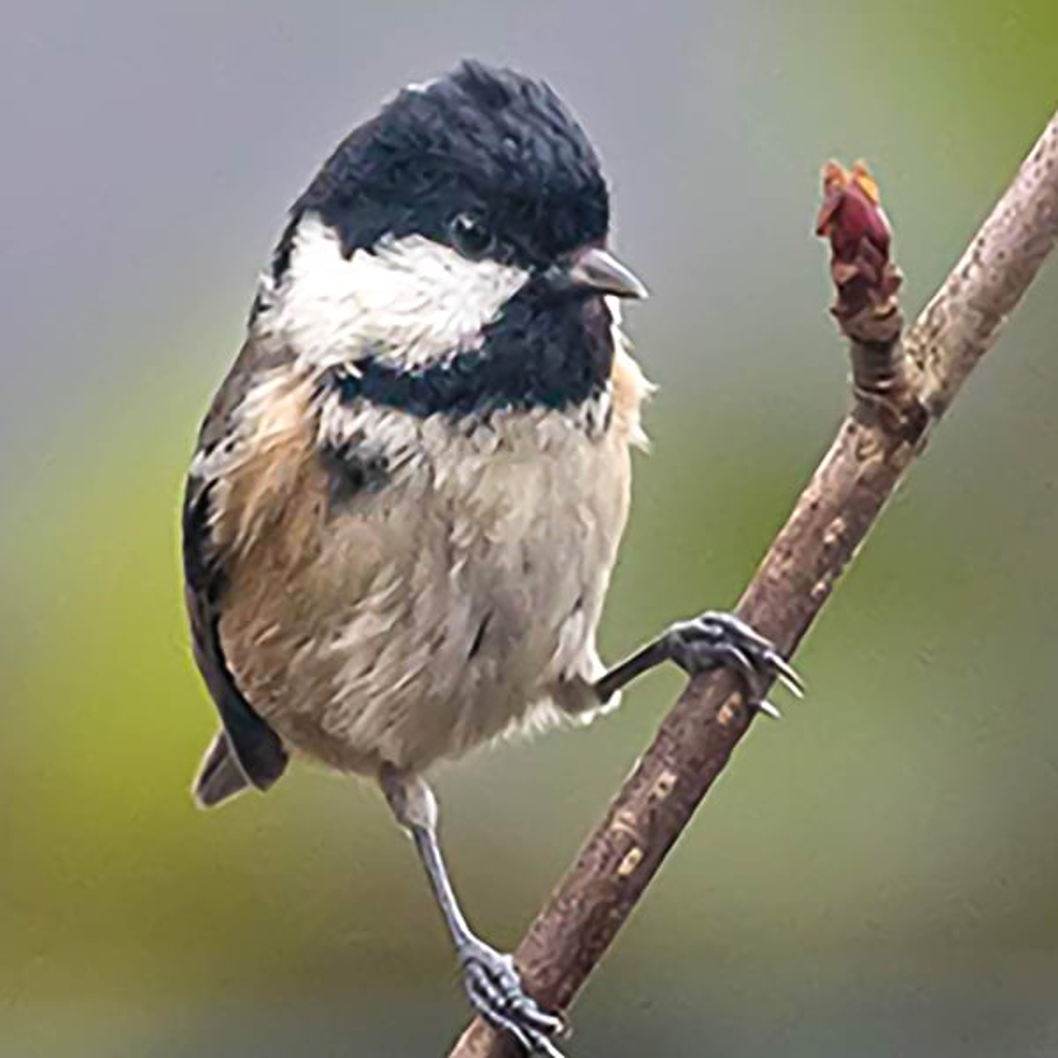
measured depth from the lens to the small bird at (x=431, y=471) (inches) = 13.6
